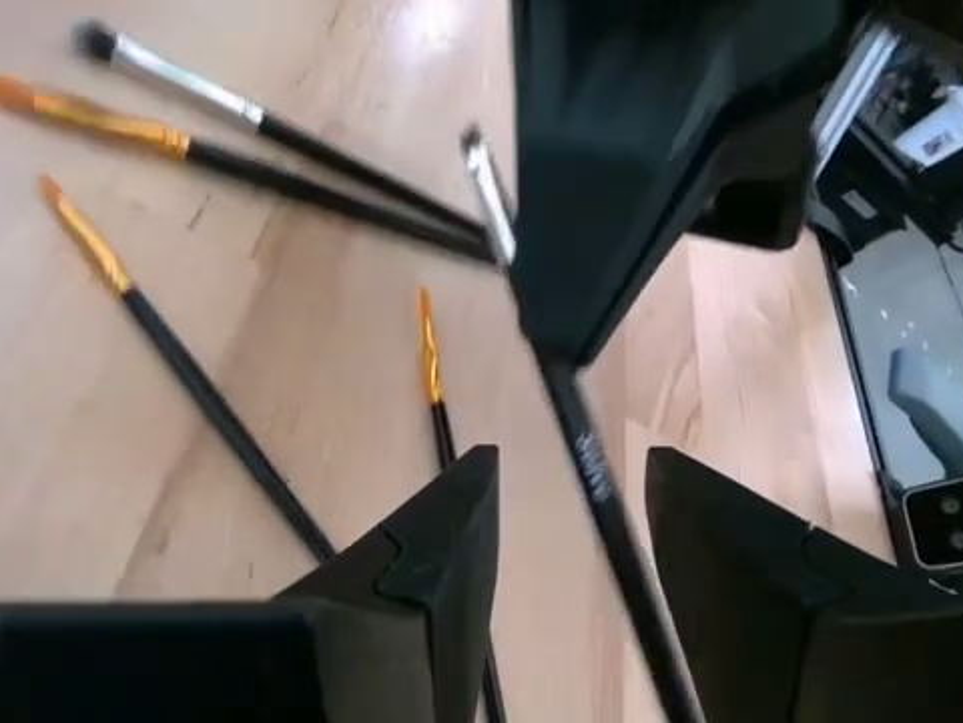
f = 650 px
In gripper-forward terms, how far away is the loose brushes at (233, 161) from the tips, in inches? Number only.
3.8
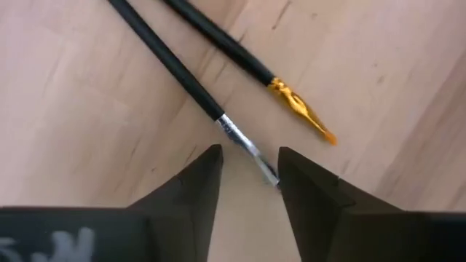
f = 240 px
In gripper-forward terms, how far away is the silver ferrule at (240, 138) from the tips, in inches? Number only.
0.2
